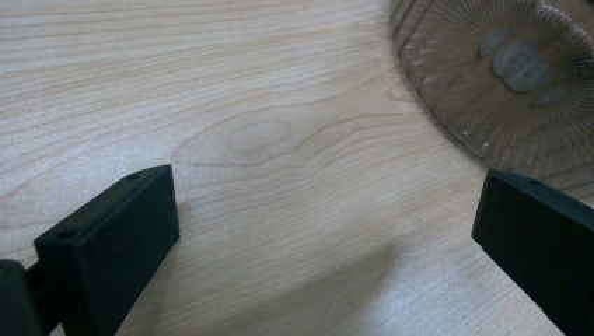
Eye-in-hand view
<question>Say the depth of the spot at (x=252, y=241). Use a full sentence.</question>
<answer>Measured from the camera, the spot at (x=252, y=241) is 10.0 centimetres away.</answer>
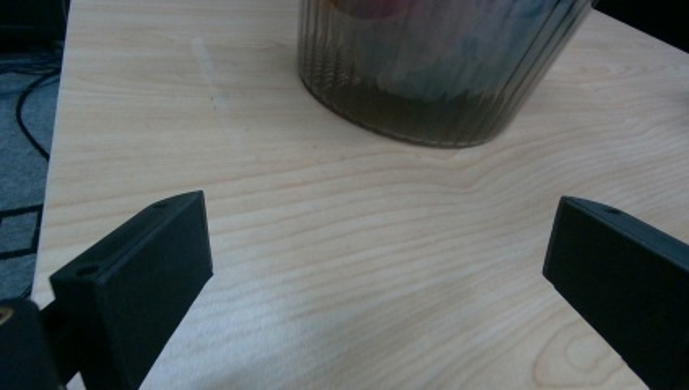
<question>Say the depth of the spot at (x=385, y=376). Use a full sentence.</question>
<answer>Measured from the camera, the spot at (x=385, y=376) is 12.1 centimetres away.</answer>
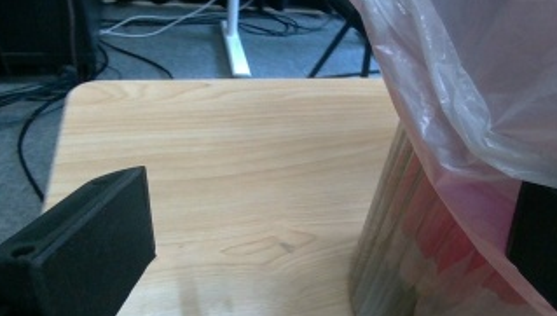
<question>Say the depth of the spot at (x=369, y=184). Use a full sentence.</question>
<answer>Measured from the camera, the spot at (x=369, y=184) is 29.2 centimetres away.</answer>
